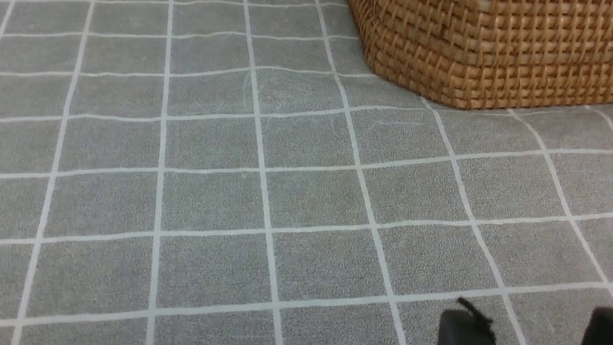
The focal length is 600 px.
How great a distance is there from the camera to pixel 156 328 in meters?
0.225

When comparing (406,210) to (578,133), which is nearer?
(406,210)

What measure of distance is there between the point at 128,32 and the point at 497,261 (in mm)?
262

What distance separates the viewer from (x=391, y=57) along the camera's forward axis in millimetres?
352

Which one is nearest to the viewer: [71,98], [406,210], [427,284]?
[427,284]

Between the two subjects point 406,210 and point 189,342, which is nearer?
point 189,342

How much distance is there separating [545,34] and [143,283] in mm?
238

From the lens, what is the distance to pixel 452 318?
0.354 ft

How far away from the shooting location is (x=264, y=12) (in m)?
0.418

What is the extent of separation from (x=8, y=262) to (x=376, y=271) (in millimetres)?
153

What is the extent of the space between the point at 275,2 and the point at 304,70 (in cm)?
8.8

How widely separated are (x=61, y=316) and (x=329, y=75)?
8.31 inches

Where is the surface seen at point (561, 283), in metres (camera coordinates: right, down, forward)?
(0.111, 0.048, 0.260)

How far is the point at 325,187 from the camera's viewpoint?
0.959 ft

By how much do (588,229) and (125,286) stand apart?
21.4 centimetres

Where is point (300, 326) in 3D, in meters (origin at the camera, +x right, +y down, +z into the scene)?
(-0.002, 0.061, 0.231)

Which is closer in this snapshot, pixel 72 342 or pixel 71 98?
pixel 72 342

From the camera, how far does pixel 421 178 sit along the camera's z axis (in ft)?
0.993

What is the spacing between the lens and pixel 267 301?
0.784 feet

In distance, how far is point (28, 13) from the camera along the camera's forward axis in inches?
15.30

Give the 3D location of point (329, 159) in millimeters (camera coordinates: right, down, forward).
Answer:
(12, -7, 308)

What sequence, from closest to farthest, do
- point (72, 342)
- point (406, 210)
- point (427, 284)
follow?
point (72, 342), point (427, 284), point (406, 210)

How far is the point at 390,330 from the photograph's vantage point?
0.767ft
